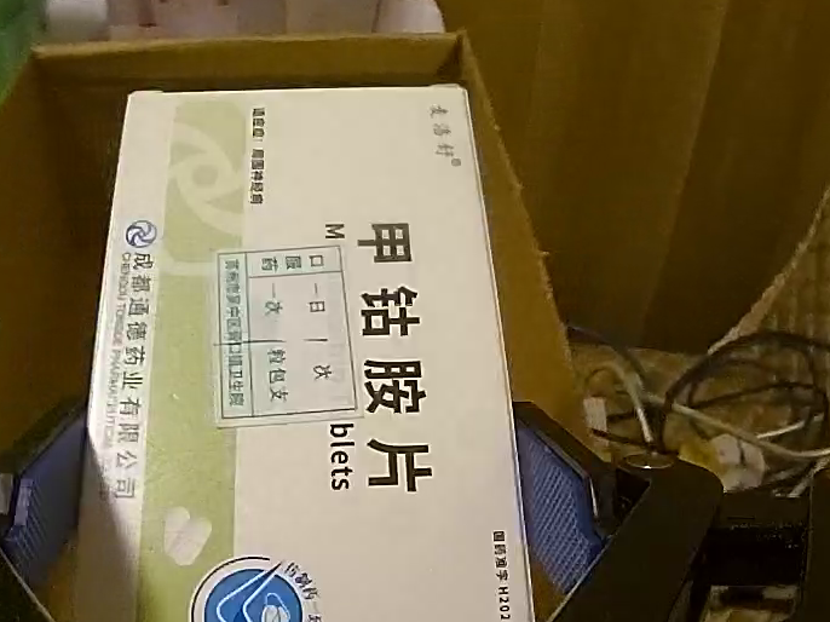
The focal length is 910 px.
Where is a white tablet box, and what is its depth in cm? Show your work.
Pixel: (303, 357)
Edge pixels: (94, 378), (507, 388)
Span in pixels = √((507 - 94)² + (388 - 378)²) = 413 px
Physical span ≈ 6.0 cm
Distance from the camera = focal length · physical span / span in pixels = 910 · 6.0 / 413 = 13.2 cm
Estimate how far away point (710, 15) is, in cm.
72.9
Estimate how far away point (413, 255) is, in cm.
14.1
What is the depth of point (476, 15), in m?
0.745
